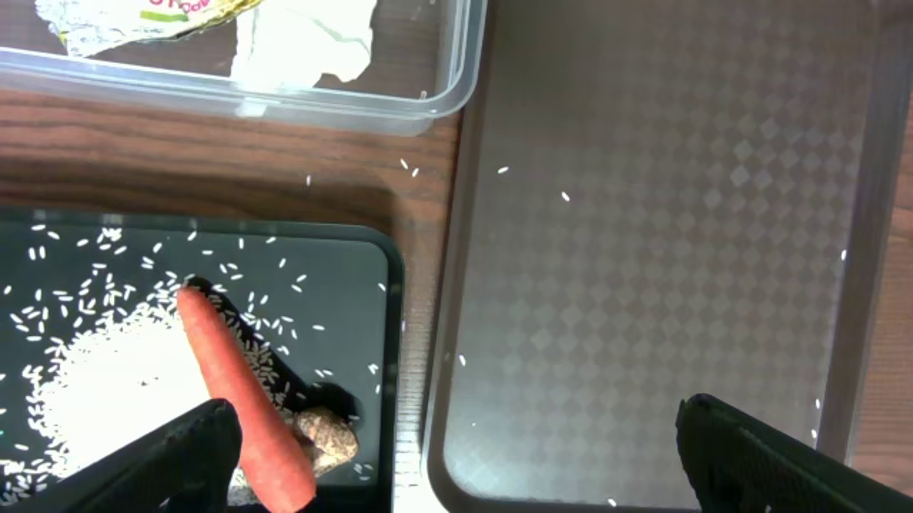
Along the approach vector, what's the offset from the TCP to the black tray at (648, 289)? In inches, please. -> 7.9 in
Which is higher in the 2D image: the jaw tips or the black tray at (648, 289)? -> The black tray at (648, 289)
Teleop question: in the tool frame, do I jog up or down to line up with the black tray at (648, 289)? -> Down
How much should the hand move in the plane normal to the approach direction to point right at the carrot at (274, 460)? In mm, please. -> Left: 97 mm and down: 131 mm
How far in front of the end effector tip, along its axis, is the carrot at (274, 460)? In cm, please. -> 9.9 cm
